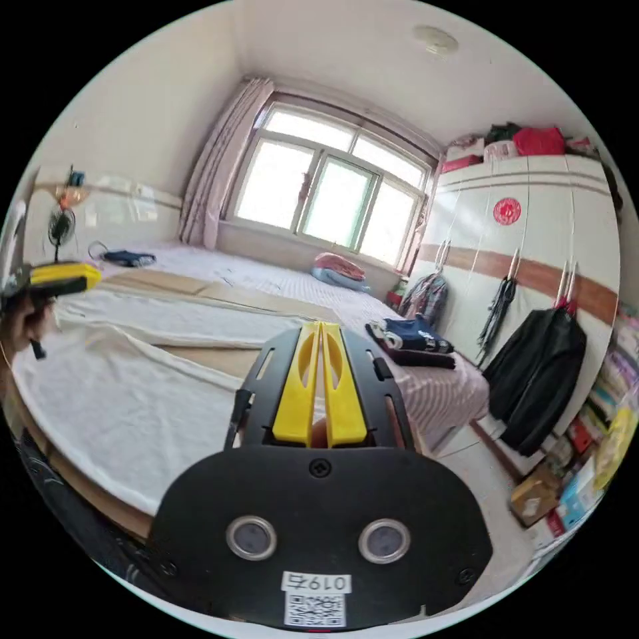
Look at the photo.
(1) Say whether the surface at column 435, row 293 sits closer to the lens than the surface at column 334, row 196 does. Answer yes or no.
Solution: Yes.
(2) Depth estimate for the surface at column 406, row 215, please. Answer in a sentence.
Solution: The camera is 11.4 ft from the surface at column 406, row 215.
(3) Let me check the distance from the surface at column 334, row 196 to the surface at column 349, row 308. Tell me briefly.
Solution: Straight line: 9.0 ft.
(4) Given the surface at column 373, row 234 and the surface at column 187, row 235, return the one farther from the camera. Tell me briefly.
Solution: The surface at column 373, row 234, I'd say.
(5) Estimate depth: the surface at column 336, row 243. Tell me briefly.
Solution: Around 11.1 ft.
